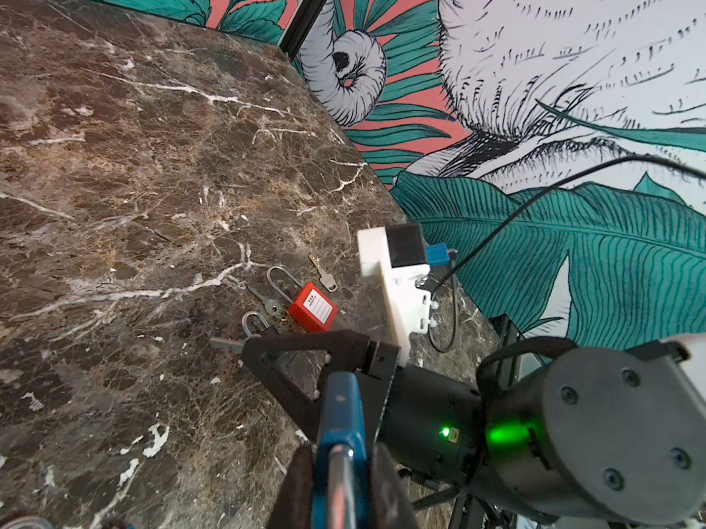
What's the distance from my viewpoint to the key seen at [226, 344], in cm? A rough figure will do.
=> 27 centimeters
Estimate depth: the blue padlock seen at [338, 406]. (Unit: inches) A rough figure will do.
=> 4 inches
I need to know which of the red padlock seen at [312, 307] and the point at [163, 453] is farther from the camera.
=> the red padlock seen at [312, 307]
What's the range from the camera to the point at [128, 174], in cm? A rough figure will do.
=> 32 centimeters
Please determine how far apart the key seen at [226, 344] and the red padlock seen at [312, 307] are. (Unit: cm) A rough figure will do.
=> 11 centimeters
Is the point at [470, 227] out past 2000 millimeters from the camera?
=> no
